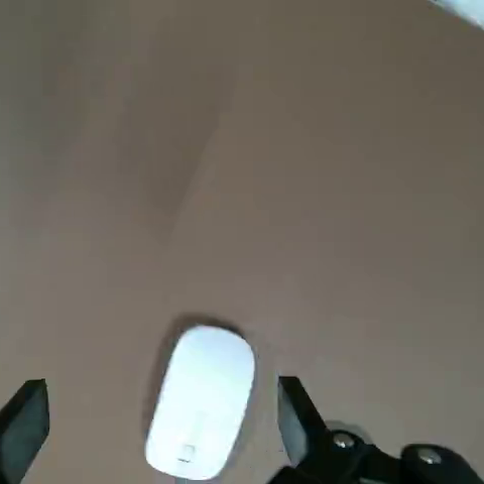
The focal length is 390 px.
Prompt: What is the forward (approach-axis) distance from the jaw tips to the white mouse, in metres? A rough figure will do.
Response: 0.10

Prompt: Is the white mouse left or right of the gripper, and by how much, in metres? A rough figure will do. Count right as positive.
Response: 0.02

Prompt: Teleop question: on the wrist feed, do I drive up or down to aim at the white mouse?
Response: down

